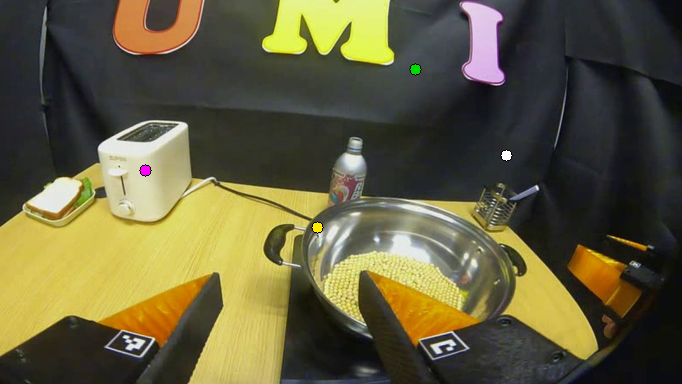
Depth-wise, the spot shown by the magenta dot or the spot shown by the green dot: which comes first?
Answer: The spot shown by the magenta dot
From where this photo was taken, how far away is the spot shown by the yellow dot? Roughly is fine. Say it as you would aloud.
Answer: Thirty-two centimetres
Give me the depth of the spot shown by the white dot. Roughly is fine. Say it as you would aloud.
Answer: Seventy-seven centimetres
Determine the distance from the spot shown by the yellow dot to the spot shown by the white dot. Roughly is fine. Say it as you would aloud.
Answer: Seventy-four centimetres
